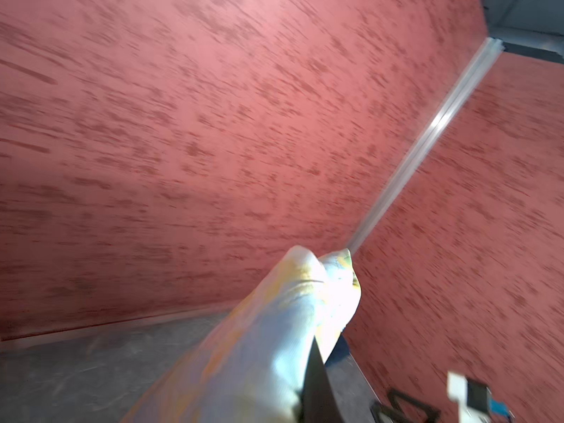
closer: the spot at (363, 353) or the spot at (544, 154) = spot at (544, 154)
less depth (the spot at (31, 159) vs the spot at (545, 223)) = spot at (31, 159)
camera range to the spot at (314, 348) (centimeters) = 8.1
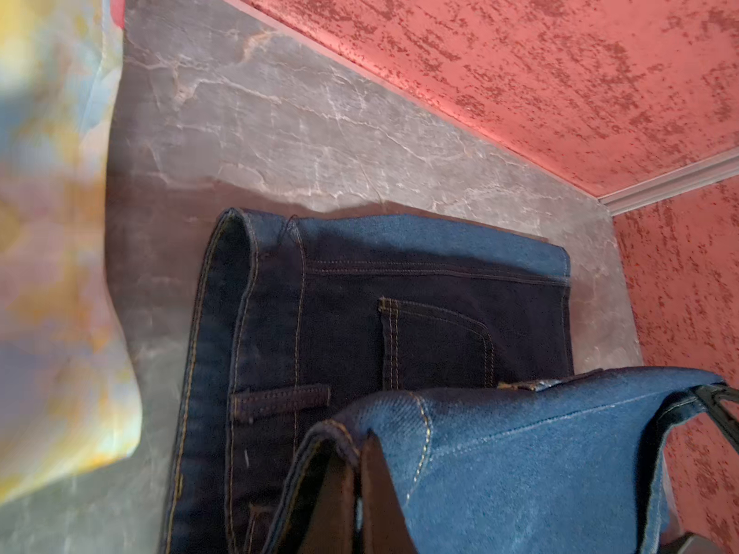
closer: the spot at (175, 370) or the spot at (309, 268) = spot at (175, 370)
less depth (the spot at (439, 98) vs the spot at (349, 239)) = spot at (349, 239)
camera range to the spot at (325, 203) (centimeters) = 24.6
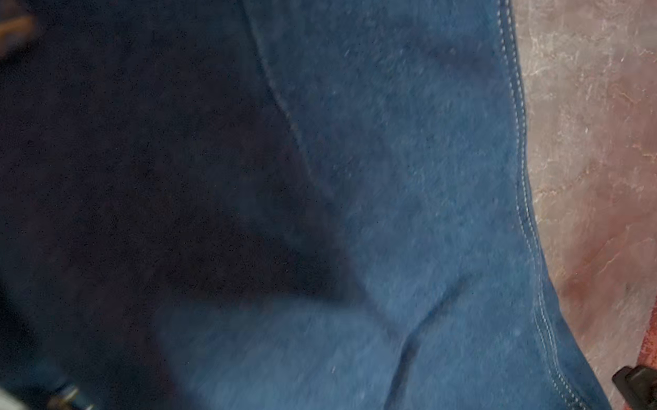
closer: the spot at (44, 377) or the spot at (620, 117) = spot at (44, 377)
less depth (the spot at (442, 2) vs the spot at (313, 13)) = spot at (313, 13)
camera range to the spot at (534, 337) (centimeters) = 23.7
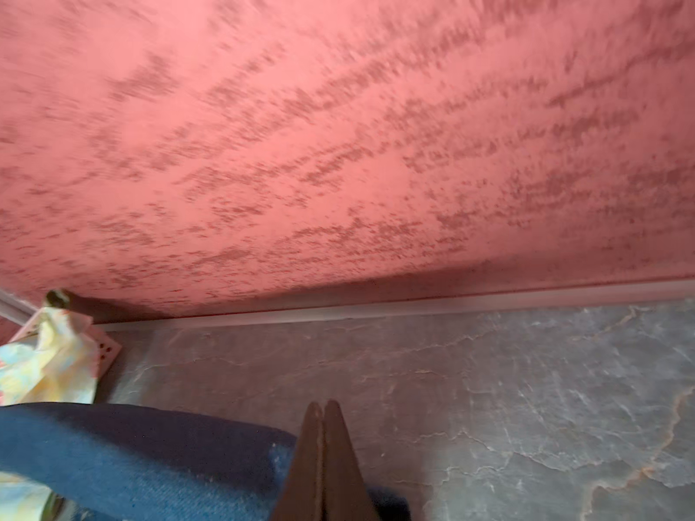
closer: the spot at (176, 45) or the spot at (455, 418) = spot at (176, 45)
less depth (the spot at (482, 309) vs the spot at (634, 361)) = spot at (634, 361)
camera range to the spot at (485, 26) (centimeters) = 18.0
